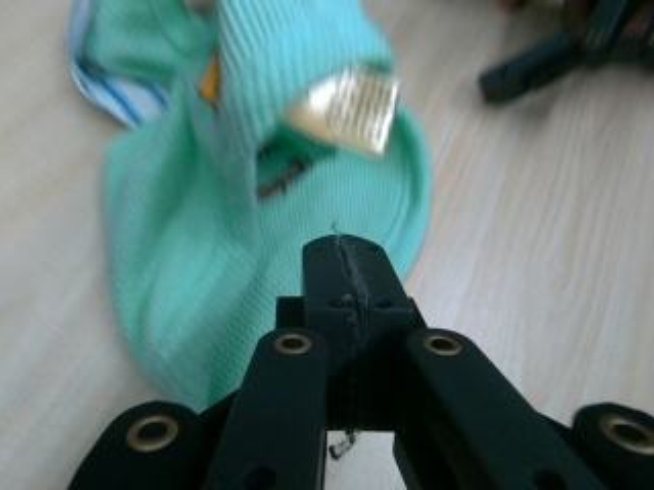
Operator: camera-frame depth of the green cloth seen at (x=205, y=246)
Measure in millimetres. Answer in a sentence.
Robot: Seen from the camera, the green cloth seen at (x=205, y=246) lies at a depth of 155 millimeters.
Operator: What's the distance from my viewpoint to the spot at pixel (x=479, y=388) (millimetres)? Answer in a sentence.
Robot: Looking through the camera, the spot at pixel (x=479, y=388) is about 62 millimeters away.
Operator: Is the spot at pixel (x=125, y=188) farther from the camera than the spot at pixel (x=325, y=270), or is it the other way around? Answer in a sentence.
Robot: For the spot at pixel (x=125, y=188) versus the spot at pixel (x=325, y=270), the deeper object is the spot at pixel (x=125, y=188).
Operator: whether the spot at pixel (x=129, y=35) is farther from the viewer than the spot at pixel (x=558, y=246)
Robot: No.
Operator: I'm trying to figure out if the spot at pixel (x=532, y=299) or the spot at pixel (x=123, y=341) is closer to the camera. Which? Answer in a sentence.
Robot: Comparing the spot at pixel (x=532, y=299) with the spot at pixel (x=123, y=341), the nearer to the camera is the spot at pixel (x=123, y=341).
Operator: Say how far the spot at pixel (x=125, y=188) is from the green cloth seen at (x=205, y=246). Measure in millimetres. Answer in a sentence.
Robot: Taking depth into account, the spot at pixel (x=125, y=188) and the green cloth seen at (x=205, y=246) are 35 millimeters apart.
